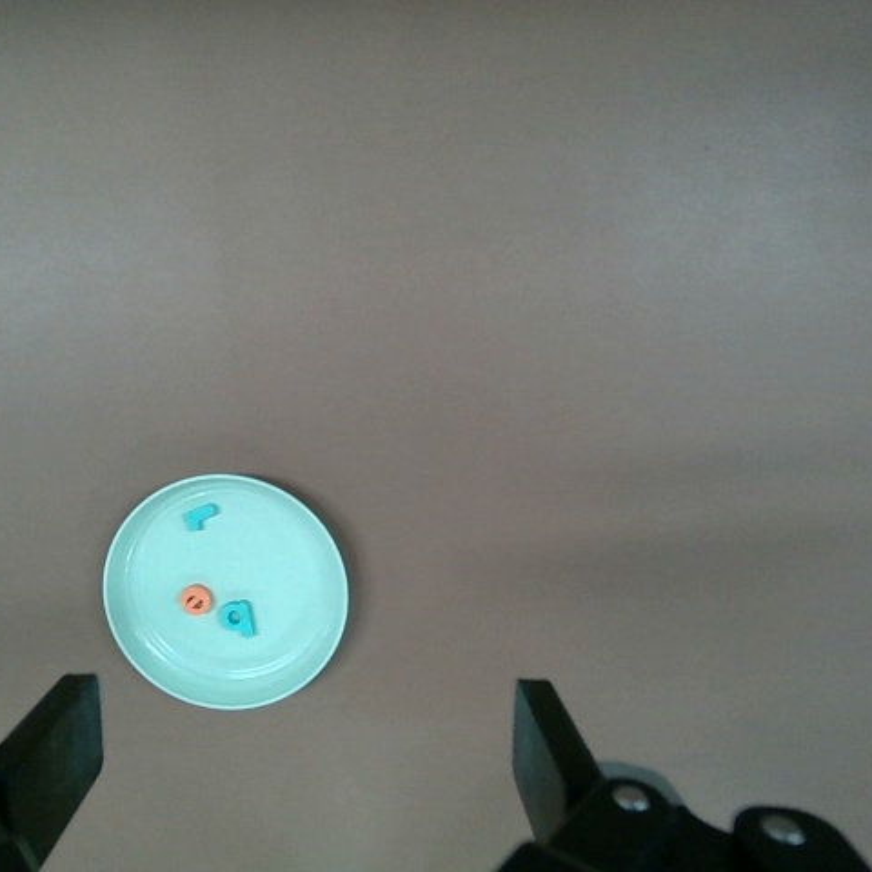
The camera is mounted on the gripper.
Query: Would a ruler show the round mint-green plate at (260, 553) as wider than 33 centimetres?
Result: No
Query: For this image, determine the depth of the round mint-green plate at (260, 553).
Result: Maybe 57.8 centimetres.
